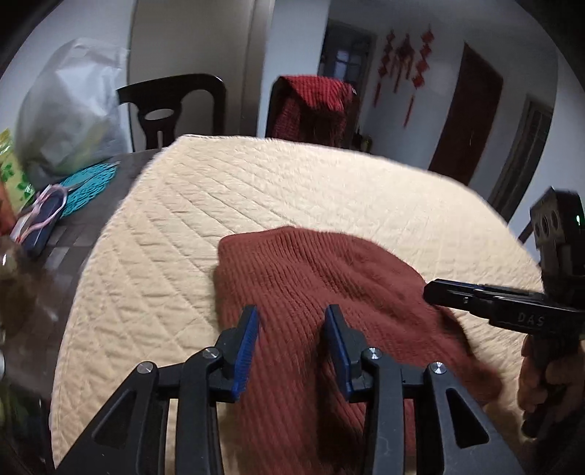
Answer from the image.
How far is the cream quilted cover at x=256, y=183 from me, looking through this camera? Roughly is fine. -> approximately 325 mm
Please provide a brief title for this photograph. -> Rust-Red Garment on a Cream Surface
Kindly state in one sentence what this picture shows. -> The picture shows a rust-red garment spread on a cream-coloured surface in a room, with black gripper fingers in front of it and a hand holding a black device at the right.
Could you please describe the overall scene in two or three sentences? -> A rust-red piece of clothing lies on a wide, cream-coloured patterned surface, with black gripper fingers reaching in from the bottom of the view. Behind the surface are a dark chair and a red checked cloth draped over a piece of furniture, with red decorations hanging on the wall beyond. A clear plastic bag and assorted small items rest on a dark surface at the left, while a hand holds a black device at the right.
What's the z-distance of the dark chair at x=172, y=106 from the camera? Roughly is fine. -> approximately 478 mm
